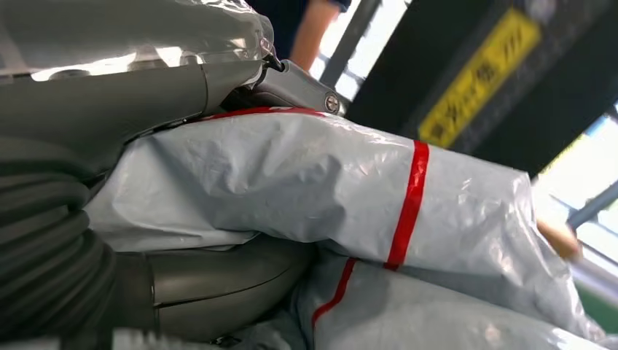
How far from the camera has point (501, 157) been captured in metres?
0.21

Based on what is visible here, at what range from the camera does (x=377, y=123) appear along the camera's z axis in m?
0.23
